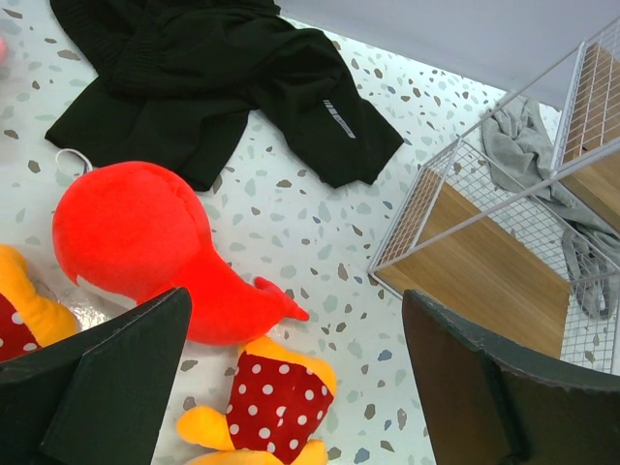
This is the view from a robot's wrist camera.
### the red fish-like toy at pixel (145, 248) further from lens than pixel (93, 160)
nope

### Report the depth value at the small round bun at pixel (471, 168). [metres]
I can't spot any small round bun.

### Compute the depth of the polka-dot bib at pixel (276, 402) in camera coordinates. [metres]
approx. 0.296 m

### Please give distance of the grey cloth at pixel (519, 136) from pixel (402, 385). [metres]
approx. 0.455 m

